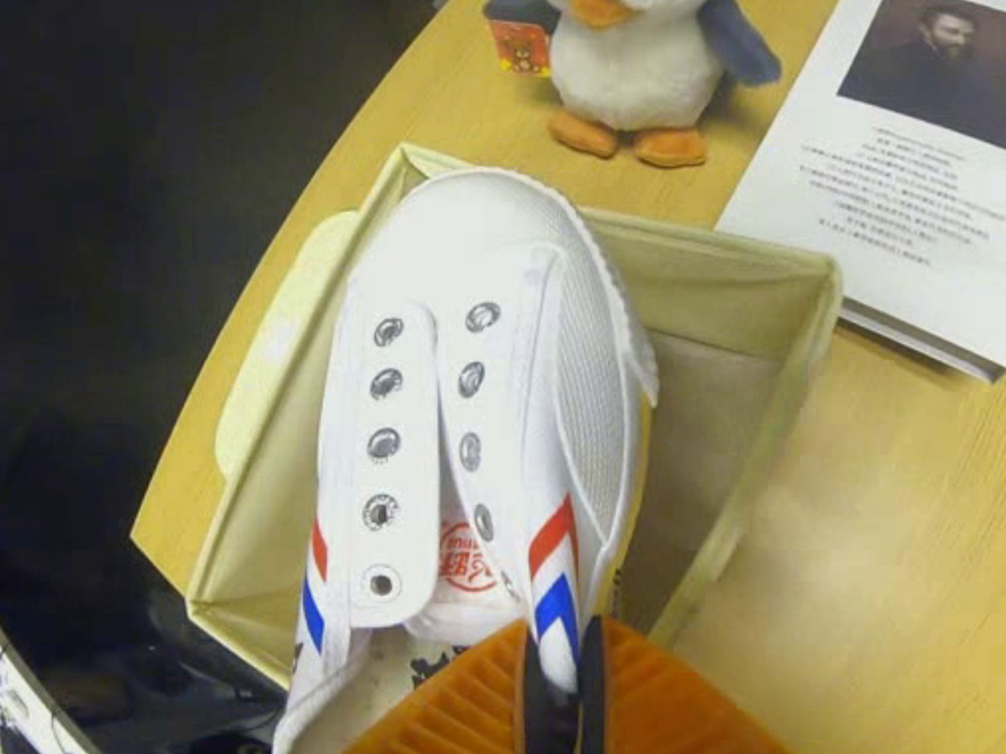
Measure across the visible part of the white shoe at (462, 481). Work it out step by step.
Physical size ≈ 7.4 cm
Endpoints: (318, 460), (637, 508)
Size in the image = √((637 − 318)² + (508 − 460)²) = 323 px
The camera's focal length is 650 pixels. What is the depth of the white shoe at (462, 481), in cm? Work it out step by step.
Depth = focal length × physical size ÷ size in the image = 650 × 7.4 ÷ 323 = 14.9 cm
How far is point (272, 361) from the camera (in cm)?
48.2
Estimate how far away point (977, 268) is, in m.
0.27
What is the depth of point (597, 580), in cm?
13.4
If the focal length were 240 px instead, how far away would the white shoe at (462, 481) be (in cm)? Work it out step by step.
Depth = focal length × physical size ÷ size in the image = 240 × 7.4 ÷ 323 = 5.5 cm
